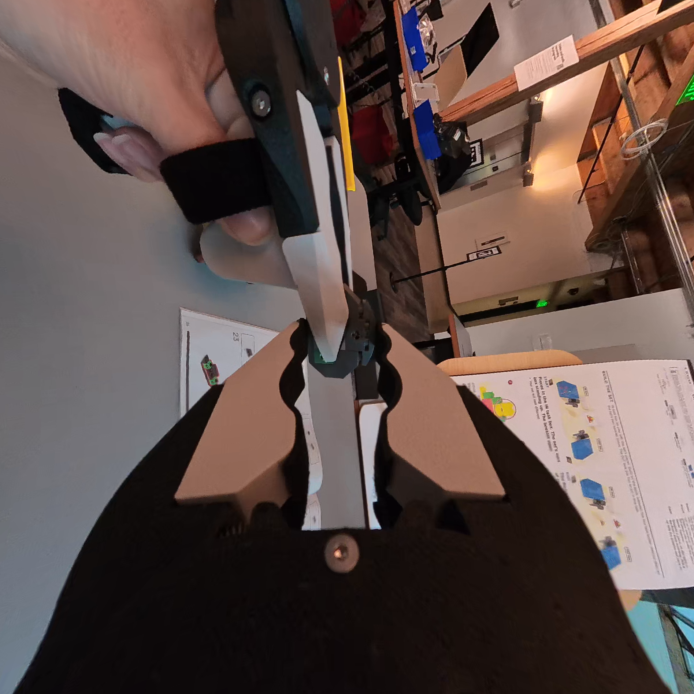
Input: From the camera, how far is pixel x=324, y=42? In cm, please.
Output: 11.3 cm
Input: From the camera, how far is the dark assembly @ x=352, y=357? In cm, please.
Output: 14.7 cm
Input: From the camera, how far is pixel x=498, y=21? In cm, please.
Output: 483.7 cm
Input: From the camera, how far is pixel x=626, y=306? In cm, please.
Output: 364.1 cm
